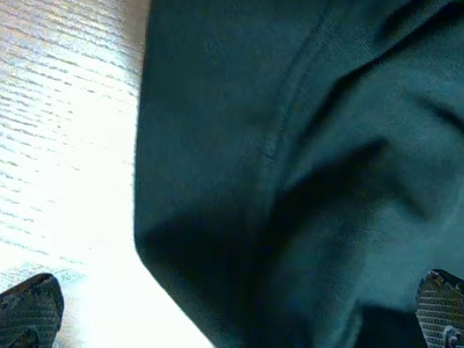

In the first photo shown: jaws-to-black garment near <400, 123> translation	82 mm to the right; 4 mm up; 110 mm forward
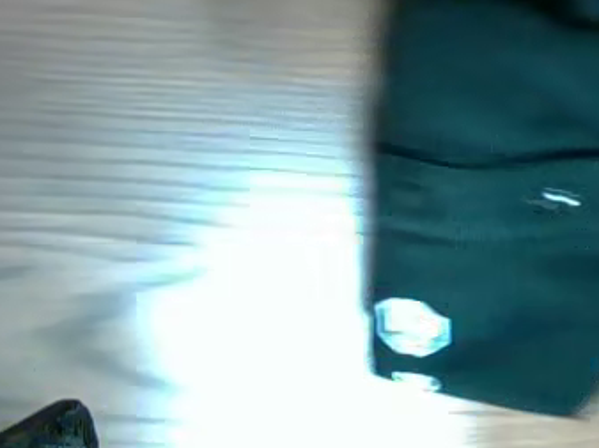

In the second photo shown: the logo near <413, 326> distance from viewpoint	218 mm
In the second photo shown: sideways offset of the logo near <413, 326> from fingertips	18 mm to the right
